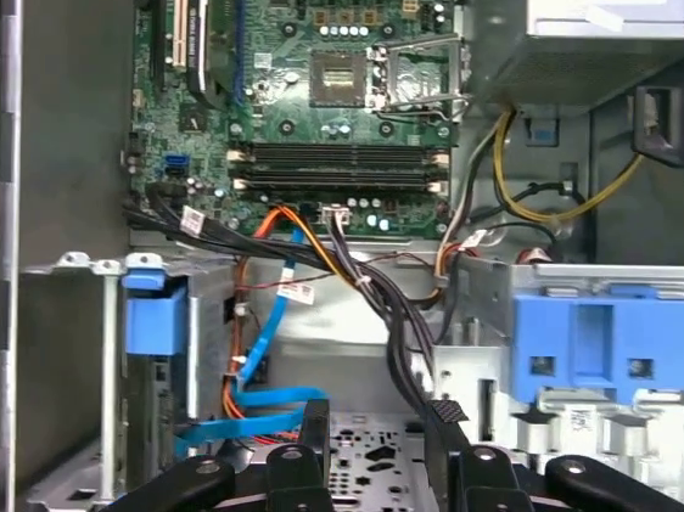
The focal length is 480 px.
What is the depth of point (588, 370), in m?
0.215
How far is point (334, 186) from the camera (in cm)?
35.1
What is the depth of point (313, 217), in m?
0.352
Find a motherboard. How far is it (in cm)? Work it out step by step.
Pixel: (298, 60)
Endpoints: (134, 88), (460, 88)
Apparent size = 460 − 134 = 326 px
Real size ≈ 24.7 cm
Depth = focal length × real size ÷ apparent size = 480 × 24.7 ÷ 326 = 36.4 cm
